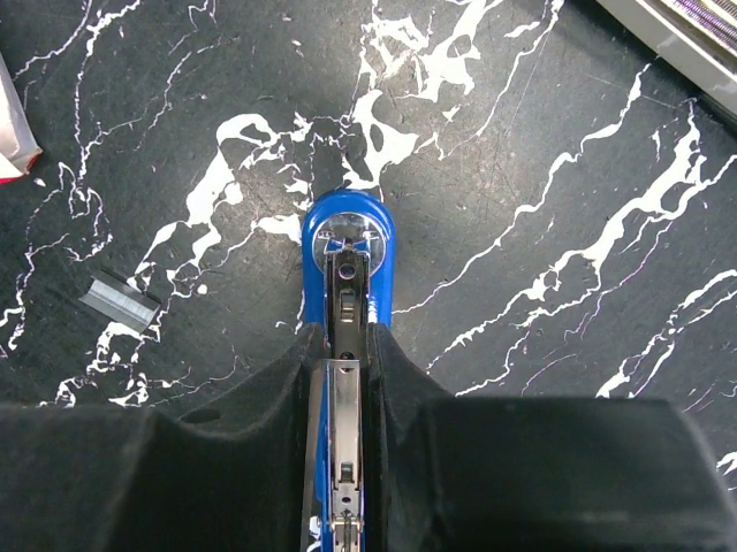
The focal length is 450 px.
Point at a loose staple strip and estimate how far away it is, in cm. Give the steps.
Pixel: (119, 301)
Edge pixels: (91, 285), (151, 320)
Size in the image = sqrt((151 - 91)^2 + (320 - 285)^2) = 69 px
Physical size: about 2.8 cm
Distance from the camera = focal length * physical size / size in the image = 450 * 2.8 / 69 = 18.3 cm
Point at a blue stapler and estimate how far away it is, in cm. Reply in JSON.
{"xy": [374, 259], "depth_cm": 18.1}
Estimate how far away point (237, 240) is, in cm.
18.3
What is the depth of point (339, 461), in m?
0.190
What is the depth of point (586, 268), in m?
0.193
